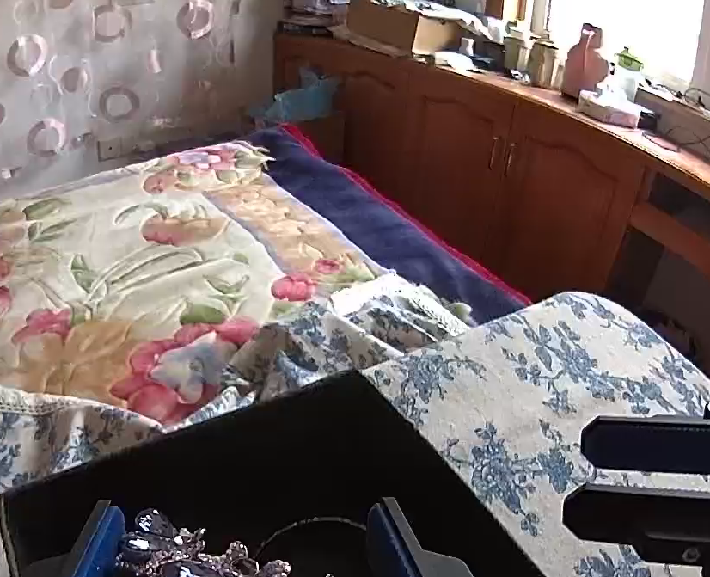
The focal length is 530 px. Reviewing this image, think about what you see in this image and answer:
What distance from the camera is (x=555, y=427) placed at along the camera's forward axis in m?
0.254

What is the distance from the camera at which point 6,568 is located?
5.67 inches

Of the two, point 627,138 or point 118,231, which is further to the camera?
point 627,138

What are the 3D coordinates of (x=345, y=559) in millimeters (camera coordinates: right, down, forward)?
(-1, 94, 169)

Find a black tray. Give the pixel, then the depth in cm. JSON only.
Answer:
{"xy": [319, 419], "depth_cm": 17.3}

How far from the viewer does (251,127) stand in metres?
1.926

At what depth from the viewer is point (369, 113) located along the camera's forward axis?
1738mm

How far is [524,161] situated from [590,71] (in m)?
0.360

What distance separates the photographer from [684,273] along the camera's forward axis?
1327 millimetres

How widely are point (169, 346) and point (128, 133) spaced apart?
4.733 ft

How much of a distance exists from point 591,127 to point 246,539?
1.274 m

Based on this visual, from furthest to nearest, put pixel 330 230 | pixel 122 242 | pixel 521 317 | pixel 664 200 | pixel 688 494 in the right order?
pixel 664 200 > pixel 330 230 > pixel 122 242 > pixel 521 317 > pixel 688 494

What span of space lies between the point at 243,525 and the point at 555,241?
1.329 meters

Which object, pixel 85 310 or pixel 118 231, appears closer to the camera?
pixel 85 310

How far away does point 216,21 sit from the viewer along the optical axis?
177.7 centimetres

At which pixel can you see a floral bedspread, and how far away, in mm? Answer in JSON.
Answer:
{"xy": [44, 273], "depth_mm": 794}

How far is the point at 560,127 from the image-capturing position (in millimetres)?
1237

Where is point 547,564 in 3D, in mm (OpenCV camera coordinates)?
(85, 107, 187)

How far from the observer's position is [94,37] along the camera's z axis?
1.541m
